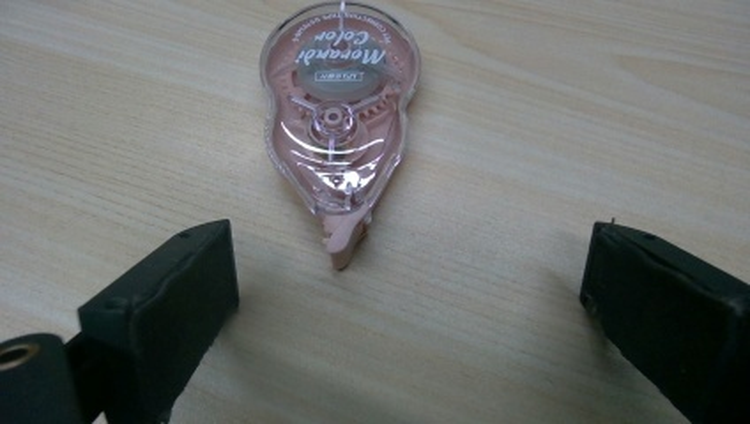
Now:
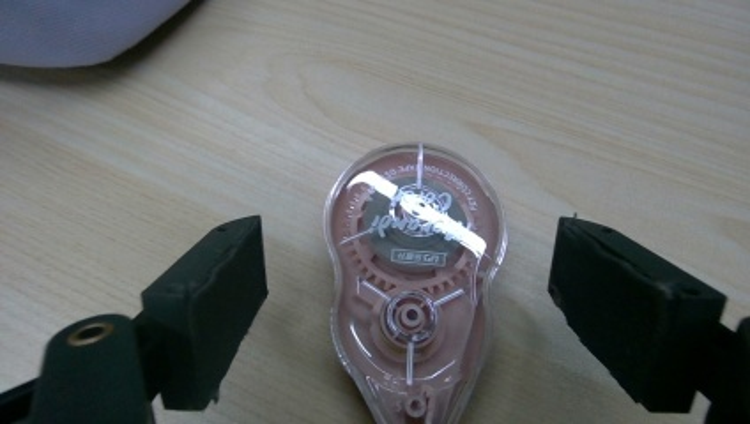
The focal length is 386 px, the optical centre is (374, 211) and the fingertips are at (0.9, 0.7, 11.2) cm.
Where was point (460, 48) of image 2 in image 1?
out of view
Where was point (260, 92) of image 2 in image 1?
out of view
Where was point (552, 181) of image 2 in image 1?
[470, 38]
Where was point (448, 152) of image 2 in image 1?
[368, 6]
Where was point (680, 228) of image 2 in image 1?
[582, 65]
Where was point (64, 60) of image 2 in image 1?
out of view
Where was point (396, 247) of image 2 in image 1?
[319, 70]
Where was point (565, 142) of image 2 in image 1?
[482, 8]
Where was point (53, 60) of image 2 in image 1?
out of view
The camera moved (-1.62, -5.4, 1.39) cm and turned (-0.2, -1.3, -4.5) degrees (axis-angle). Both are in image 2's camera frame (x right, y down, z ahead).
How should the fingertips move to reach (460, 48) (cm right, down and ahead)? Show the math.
In image 1: out of view, so can't triangulate
Depth ≈ 16.3 cm
Right of the camera = (x − centre x) × depth / focal length = (460 − 374) × 16.3 / 386 = 3.6 cm
Down from the camera = (y − centre y) × depth / focal length = (48 − 211) × 16.3 / 386 = -6.9 cm
Offset = (right, down, depth) − fingertips = (3.6, -6.9, 16.3) − (0.9, 0.7, 11.2) = (2.7, -7.6, 5.1) cm
Between the fingers? no
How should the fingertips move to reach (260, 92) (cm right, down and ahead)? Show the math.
In image 1: out of view, so can't triangulate
Depth ≈ 15.0 cm
Right of the camera = (x − centre x) × depth / focal length = (260 − 374) × 15.0 / 386 = -4.4 cm
Down from the camera = (y − centre y) × depth / focal length = (92 − 211) × 15.0 / 386 = -4.6 cm
Offset = (right, down, depth) − fingertips = (-4.4, -4.6, 15.0) − (0.9, 0.7, 11.2) = (-5.3, -5.3, 3.8) cm
Between the fingers? no
